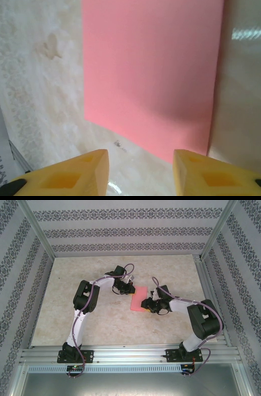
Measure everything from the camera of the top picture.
In the left-right direction, the sheet at column 150, row 51 is displaced from the claw by 0.5 cm to the right.
The forward offset of the sheet at column 150, row 51 from the gripper's fingertips along the approach axis is 3.7 cm.
The tool-frame vertical offset from the gripper line to the sheet at column 150, row 51 comes out to 4.1 cm up.
